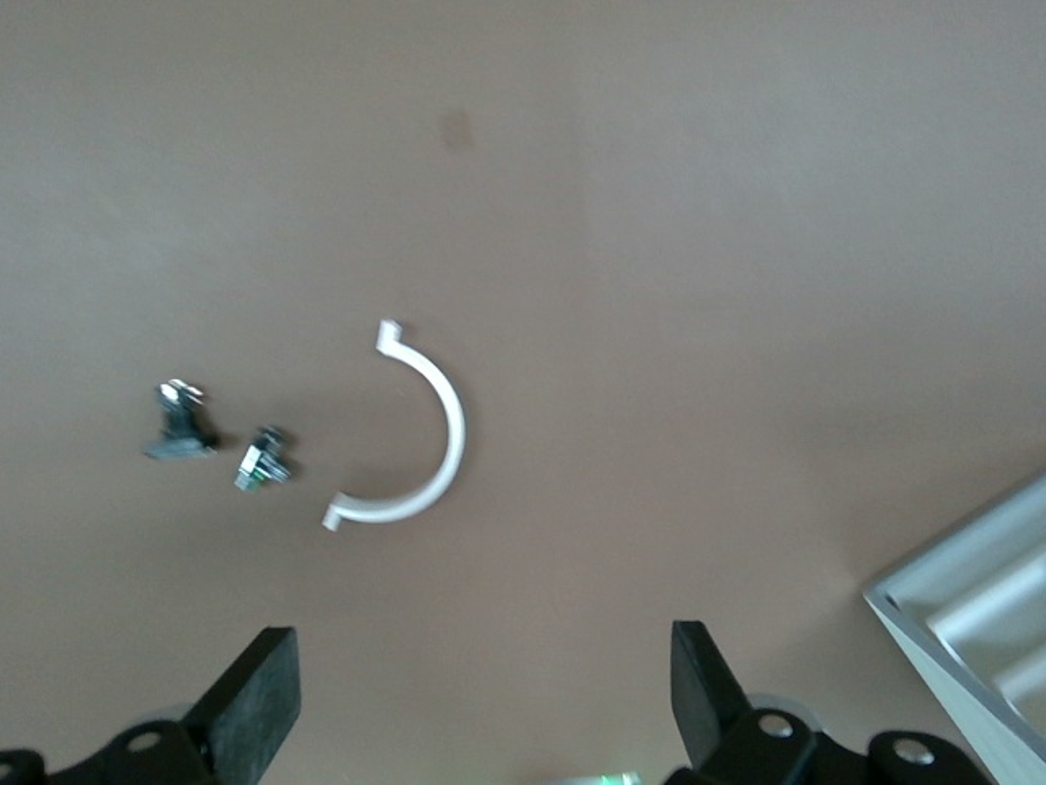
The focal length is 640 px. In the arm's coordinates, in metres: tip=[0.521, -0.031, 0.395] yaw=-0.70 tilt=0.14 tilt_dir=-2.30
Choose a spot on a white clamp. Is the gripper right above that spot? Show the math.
White clamp: pixel (365, 511)
Going straight down, the gripper lands at: (517, 367)
Error right in the picture ≈ -0.139 m
Error up in the picture ≈ -0.125 m
Picture right, in the arm's axes = (cos(yaw), sin(yaw)) = (cos(-0.70), sin(-0.70)) = (0.765, -0.644)
Picture up, in the arm's axes = (-sin(yaw), cos(yaw)) = (0.644, 0.765)
Move = error right * picture right + error up * picture up = -0.139 * (0.765, -0.644) + (-0.125) * (0.644, 0.765) = (-0.187, -0.006) m
New position = tip + move = (0.521, -0.031) + (-0.187, -0.006) = (0.334, -0.037) m
Length of the move = sqrt((-0.187)^2 + (-0.006)^2) = 0.187 m
Lined up (within 0.02 m)? 0.187 >= 0.02, so no
